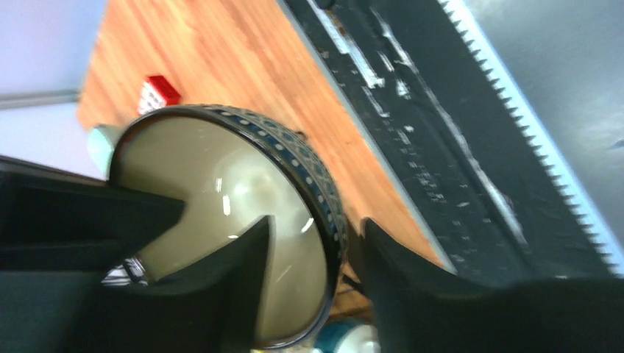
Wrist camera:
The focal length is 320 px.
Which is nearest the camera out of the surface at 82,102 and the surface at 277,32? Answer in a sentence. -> It's the surface at 277,32.
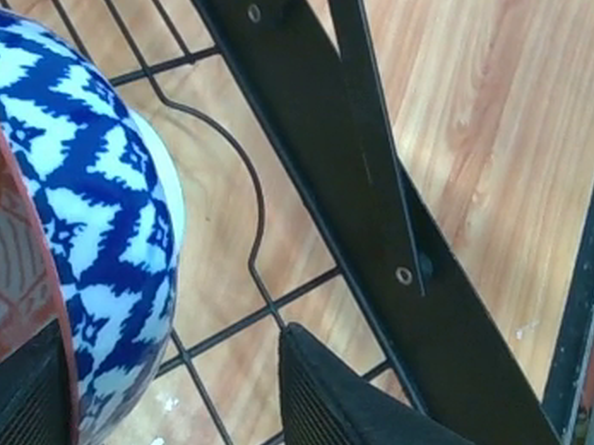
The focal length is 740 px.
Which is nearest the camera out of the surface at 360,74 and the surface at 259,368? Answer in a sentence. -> It's the surface at 360,74.
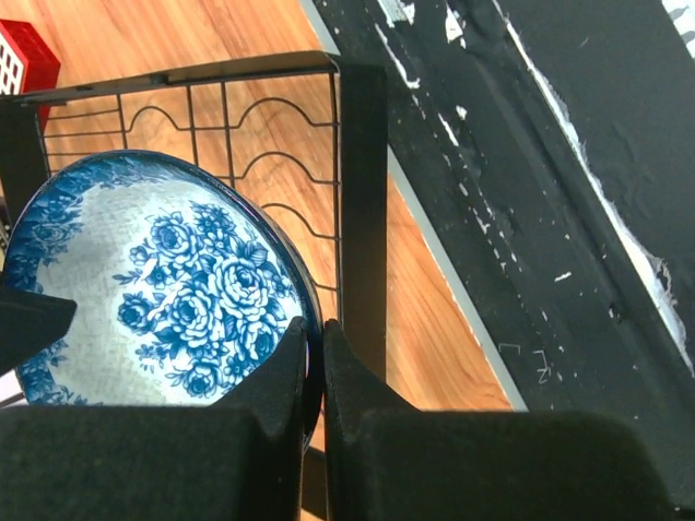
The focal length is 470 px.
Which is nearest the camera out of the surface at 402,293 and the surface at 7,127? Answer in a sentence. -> It's the surface at 402,293.
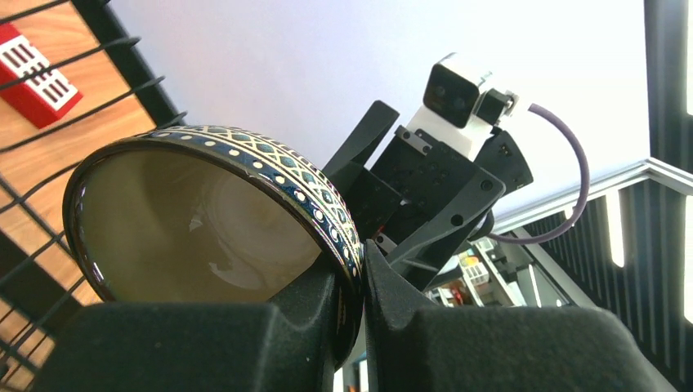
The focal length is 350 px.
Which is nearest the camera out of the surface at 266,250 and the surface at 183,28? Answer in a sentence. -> It's the surface at 266,250.
